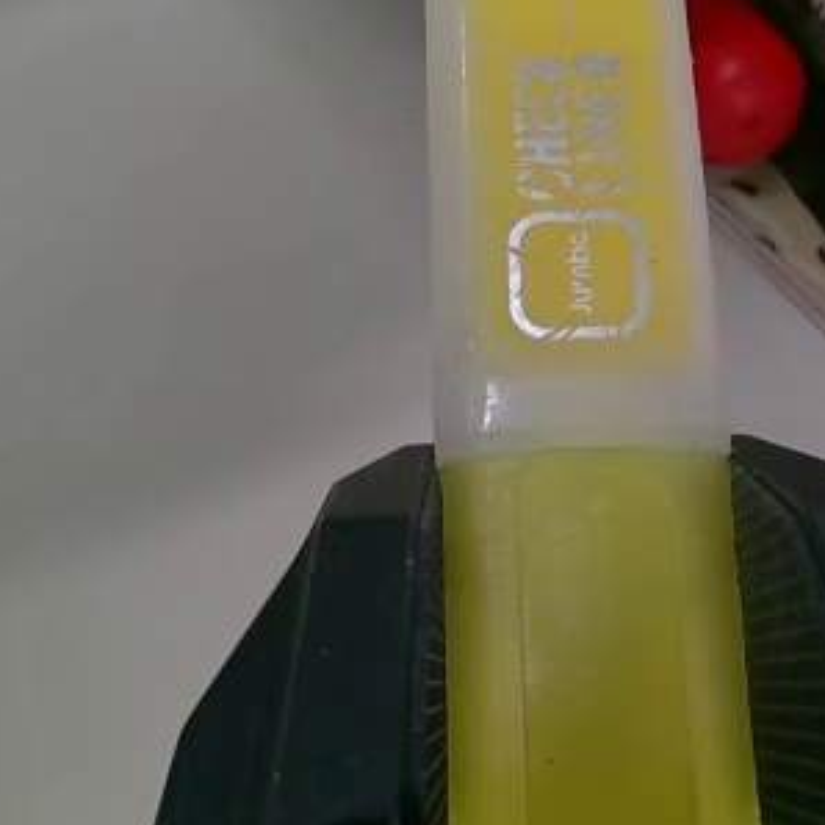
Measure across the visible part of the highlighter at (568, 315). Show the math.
Real span ≈ 2.4 cm
Opposite edges: (436, 320), (710, 310)
Span in pixels = √((710 - 436)² + (320 - 310)²) = 274 px
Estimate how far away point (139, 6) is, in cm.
18.4
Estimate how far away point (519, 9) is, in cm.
10.2
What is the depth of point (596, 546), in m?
0.086
